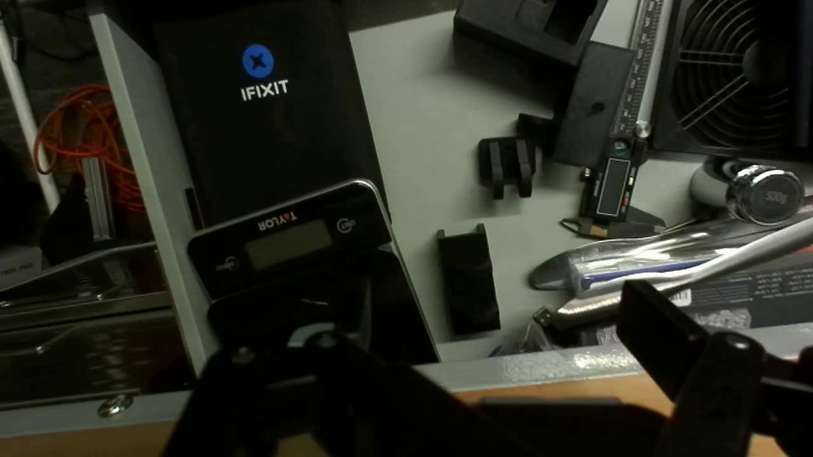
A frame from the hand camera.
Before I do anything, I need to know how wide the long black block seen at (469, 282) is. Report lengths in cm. 3.9 cm
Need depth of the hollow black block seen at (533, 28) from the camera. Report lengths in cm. 28.7 cm
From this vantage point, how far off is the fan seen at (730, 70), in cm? 30.9 cm
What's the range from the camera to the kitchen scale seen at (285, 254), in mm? 344 mm
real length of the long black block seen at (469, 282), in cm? 7.9 cm
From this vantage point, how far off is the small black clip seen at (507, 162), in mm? 334 mm
